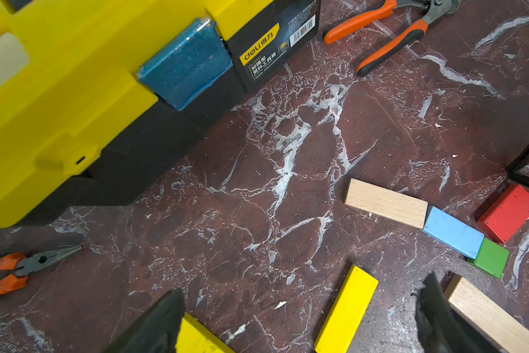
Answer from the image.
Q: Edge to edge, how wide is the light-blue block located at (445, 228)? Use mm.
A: 30mm.
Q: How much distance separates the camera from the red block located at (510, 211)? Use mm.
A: 283mm.
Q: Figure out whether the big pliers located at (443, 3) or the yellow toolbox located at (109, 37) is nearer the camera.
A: The yellow toolbox.
